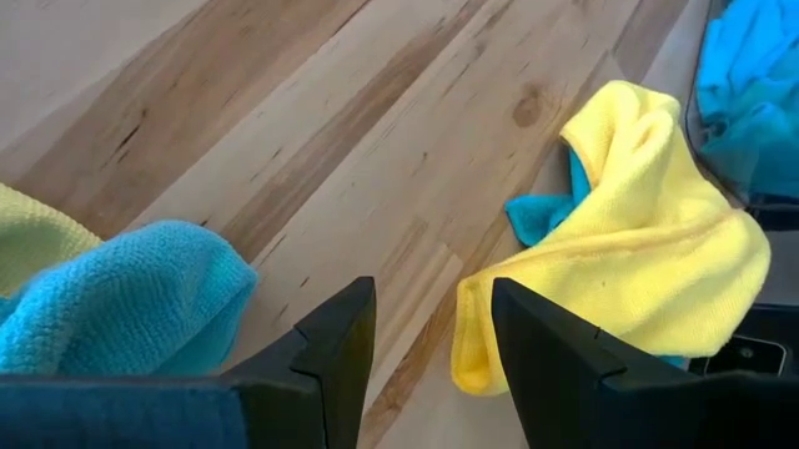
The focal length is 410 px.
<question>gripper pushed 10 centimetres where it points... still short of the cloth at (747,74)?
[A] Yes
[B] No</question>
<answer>A</answer>
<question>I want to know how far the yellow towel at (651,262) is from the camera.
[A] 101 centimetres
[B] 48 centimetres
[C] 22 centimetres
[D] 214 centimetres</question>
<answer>C</answer>
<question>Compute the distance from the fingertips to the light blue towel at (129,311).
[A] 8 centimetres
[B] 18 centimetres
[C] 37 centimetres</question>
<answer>A</answer>
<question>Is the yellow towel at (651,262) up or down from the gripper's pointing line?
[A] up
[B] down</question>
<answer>B</answer>
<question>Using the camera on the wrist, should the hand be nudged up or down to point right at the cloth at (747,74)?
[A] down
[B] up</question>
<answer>B</answer>
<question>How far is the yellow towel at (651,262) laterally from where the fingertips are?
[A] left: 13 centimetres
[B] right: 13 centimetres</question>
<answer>B</answer>
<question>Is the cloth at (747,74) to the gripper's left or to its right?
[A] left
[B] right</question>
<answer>B</answer>
